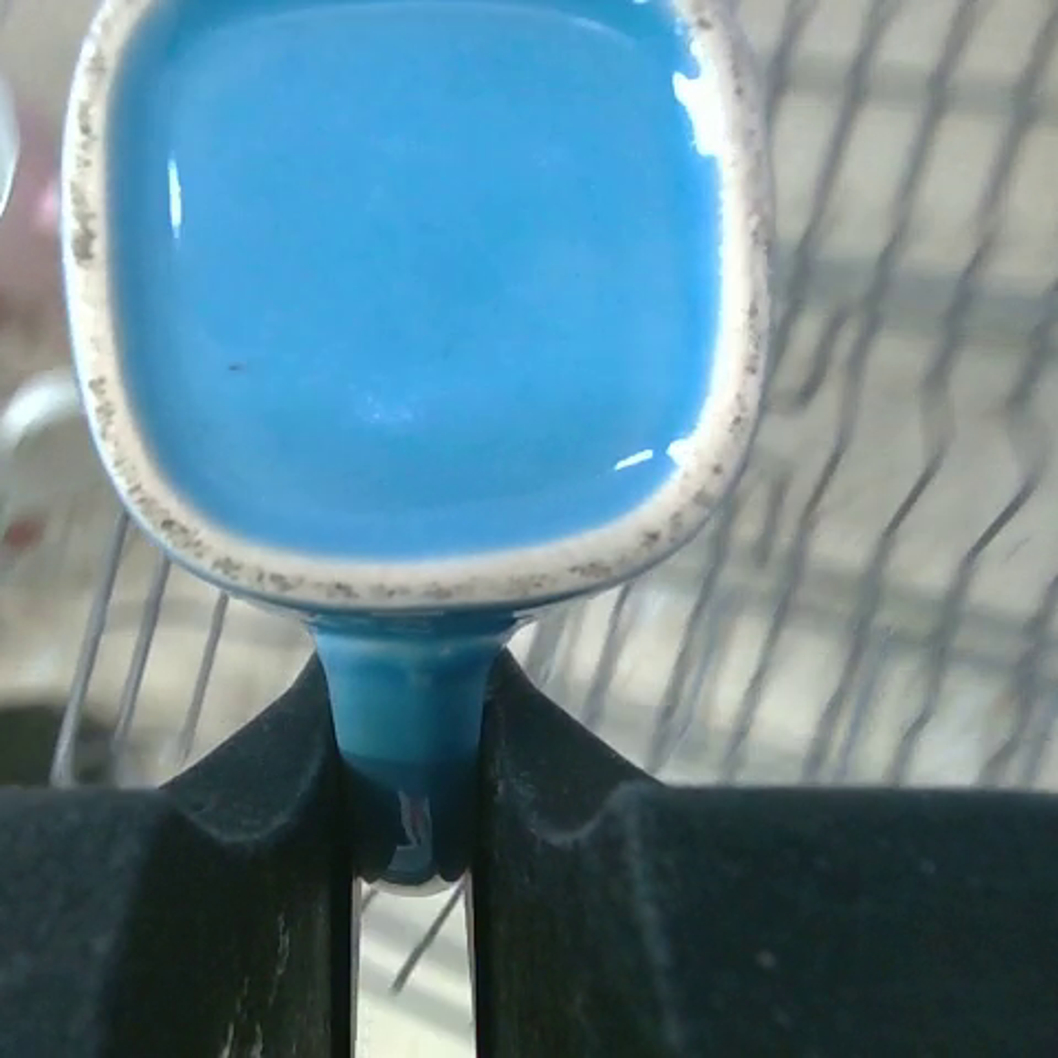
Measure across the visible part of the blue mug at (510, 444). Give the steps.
Real span: about 5.3 cm
Endpoints: (98, 444), (748, 444)
Span in the image = 748 - 98 = 650 px
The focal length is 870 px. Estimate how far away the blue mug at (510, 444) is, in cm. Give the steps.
Depth = focal length * real span / span in the image = 870 * 5.3 / 650 = 7.1 cm
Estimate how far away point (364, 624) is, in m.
0.08
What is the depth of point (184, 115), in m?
0.07
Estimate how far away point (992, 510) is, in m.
0.31
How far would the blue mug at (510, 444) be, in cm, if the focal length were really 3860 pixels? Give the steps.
Depth = focal length * real span / span in the image = 3860 * 5.3 / 650 = 31.5 cm
